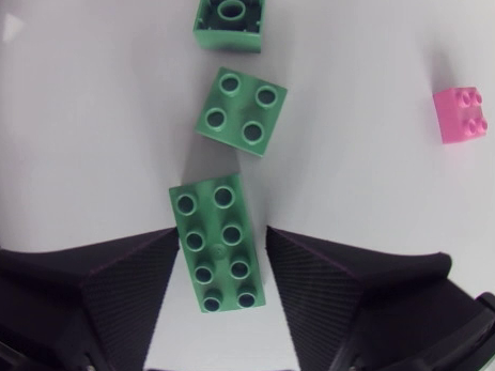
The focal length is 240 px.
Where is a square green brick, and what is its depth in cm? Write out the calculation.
Position in the image: (241, 110)
Opposite edges: (207, 98), (275, 123)
Apparent size = sqrt((275 - 207)^2 + (123 - 98)^2) = 72 px
Actual size: about 3.0 cm
Distance = focal length * actual size / apparent size = 240 * 3.0 / 72 = 10.0 cm
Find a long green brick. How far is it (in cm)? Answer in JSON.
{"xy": [219, 257], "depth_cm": 9.9}
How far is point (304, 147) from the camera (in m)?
0.114
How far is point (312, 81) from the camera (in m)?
0.113
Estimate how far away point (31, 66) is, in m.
0.136
